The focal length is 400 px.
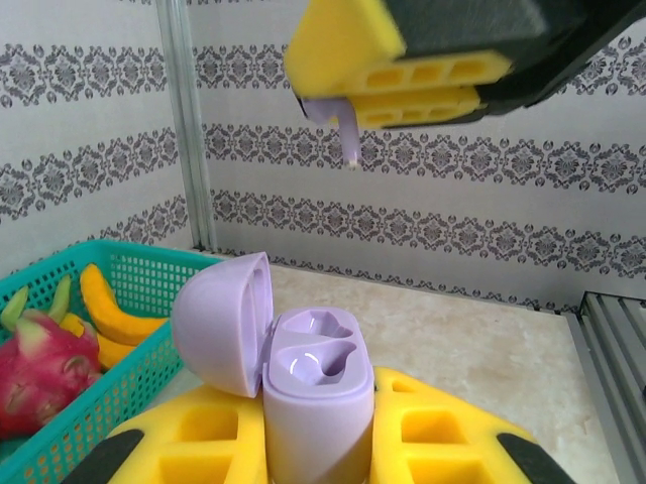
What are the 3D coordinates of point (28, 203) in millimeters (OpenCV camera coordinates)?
(-382, -56, 522)

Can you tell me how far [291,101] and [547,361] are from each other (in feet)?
1.819

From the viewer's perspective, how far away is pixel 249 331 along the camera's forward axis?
0.073 meters

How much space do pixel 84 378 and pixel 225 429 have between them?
38.9 cm

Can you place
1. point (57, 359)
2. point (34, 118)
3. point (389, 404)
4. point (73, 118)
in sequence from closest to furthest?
point (389, 404) → point (57, 359) → point (34, 118) → point (73, 118)

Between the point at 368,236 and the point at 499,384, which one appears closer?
the point at 499,384

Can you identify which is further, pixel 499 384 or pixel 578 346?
pixel 578 346

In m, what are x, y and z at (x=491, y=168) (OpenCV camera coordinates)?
(0.273, -0.120, 0.618)

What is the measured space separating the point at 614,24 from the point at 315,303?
553mm

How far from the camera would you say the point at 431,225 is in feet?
2.262

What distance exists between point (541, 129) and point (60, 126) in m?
0.684

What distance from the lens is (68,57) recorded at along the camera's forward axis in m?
0.542

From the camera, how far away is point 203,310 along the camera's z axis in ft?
0.220

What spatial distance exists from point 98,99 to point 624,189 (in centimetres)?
78.7

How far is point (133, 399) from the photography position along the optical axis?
1.325 ft

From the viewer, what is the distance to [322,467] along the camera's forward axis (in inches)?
2.63

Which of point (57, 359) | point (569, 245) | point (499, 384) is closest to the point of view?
point (57, 359)

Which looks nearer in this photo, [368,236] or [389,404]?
[389,404]

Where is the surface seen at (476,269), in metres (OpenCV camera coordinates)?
(0.280, 0.043, 0.691)

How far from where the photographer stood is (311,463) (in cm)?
6.7

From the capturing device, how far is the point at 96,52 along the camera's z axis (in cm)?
58.2

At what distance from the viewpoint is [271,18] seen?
25.28 inches

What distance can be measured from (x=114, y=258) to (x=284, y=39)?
0.439 m
